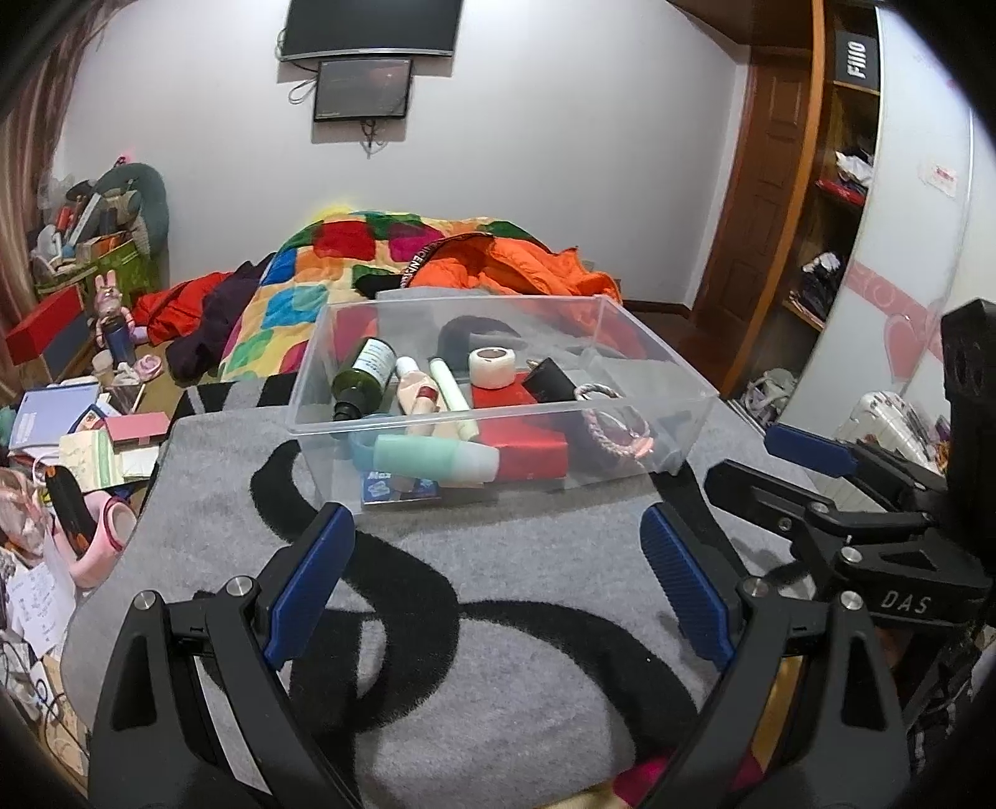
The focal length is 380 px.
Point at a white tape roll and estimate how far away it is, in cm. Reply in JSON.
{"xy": [492, 366], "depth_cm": 31.3}
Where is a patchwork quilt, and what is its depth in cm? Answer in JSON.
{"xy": [319, 265], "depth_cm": 72.0}
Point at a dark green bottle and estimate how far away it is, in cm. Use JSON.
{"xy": [358, 386], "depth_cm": 26.6}
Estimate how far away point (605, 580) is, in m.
0.19
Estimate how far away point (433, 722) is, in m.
0.12
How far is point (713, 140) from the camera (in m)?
1.66
